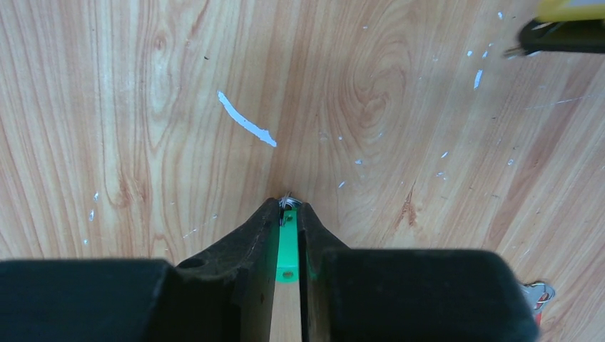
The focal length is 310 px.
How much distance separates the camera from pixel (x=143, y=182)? 13.9 centimeters
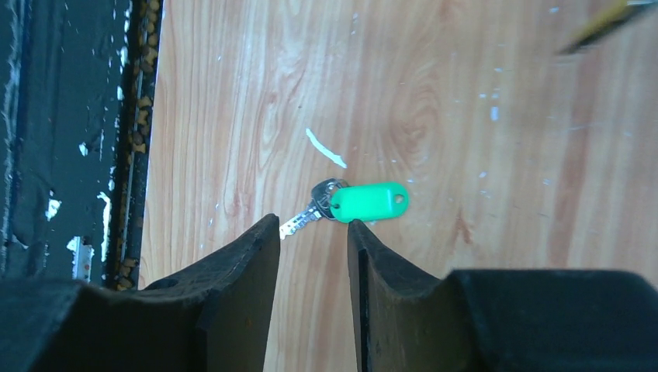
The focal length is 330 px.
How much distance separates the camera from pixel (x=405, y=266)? 8.9 centimeters
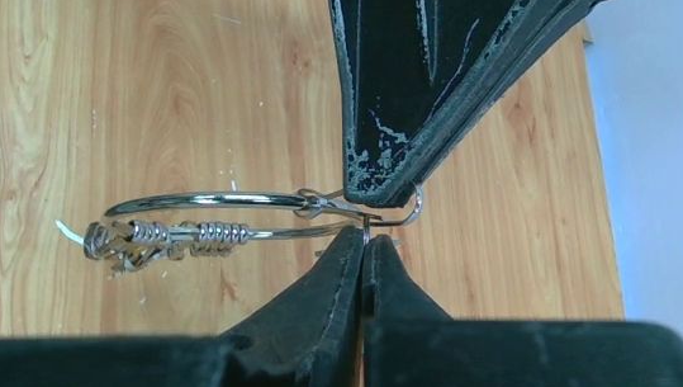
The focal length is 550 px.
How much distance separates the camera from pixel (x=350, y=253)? 12.6 centimeters
